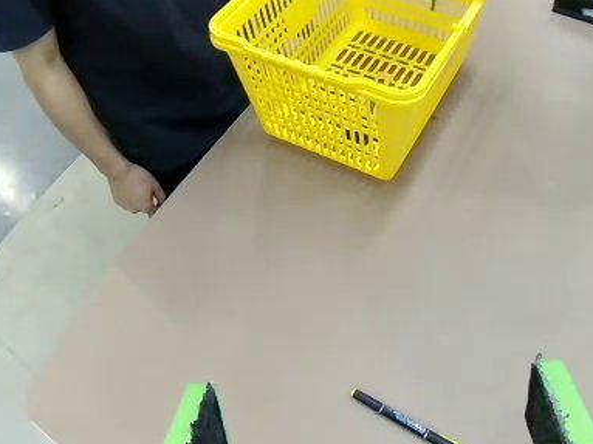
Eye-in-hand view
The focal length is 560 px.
Query: Report the depth difference of the point at x=394, y=269 with respect to the pen at x=411, y=426.
A) 102 mm
B) 32 mm
C) 57 mm
D) 183 mm
Result: A)
Query: Distance of the point at x=333, y=129 from the lens?
A) 635 mm
B) 307 mm
Result: A)
Query: So how far away from us is the point at x=565, y=6 in this picture?
A) 2250 mm
B) 1383 mm
C) 850 mm
D) 3662 mm
Result: C)
Query: Judging from the image, how far is the point at x=394, y=269 from the pen at x=411, y=426?
A) 69 mm
B) 293 mm
C) 112 mm
D) 181 mm
Result: D)
Query: is the point at x=144, y=19 closer than 1100 mm to the camera
A) No
B) Yes
Result: B)
